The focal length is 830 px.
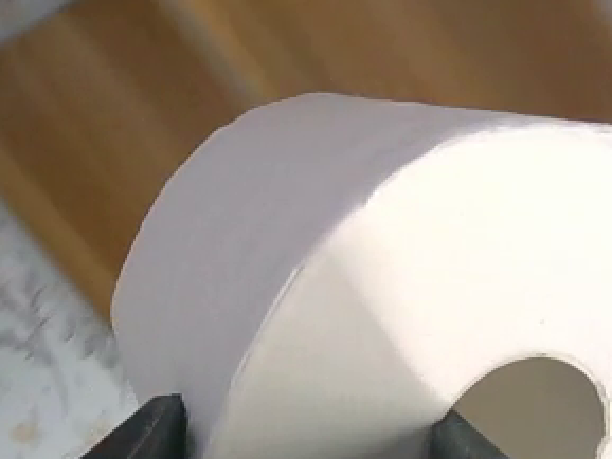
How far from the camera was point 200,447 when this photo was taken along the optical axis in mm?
124

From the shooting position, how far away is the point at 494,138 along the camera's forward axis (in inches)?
4.87

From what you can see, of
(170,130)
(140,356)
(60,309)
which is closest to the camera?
(140,356)

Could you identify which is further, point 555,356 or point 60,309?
point 60,309

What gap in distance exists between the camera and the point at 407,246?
12.2cm

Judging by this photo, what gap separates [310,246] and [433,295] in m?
0.02

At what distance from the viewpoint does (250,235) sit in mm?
136

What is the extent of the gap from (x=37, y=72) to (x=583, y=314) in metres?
0.41

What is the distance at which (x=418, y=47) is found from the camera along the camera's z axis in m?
0.31

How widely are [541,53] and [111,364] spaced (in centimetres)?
28.5

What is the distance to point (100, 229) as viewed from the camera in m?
0.48

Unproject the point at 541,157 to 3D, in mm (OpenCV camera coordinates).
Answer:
(35, -11, 127)

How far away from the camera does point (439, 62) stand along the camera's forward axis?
311 mm

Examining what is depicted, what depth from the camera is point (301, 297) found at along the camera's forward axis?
11.9cm

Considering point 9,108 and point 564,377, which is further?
point 9,108

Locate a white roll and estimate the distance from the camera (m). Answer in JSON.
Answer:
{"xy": [500, 318], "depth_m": 0.130}

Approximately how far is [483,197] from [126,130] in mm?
404

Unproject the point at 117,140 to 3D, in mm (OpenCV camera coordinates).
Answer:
(-110, -51, 497)
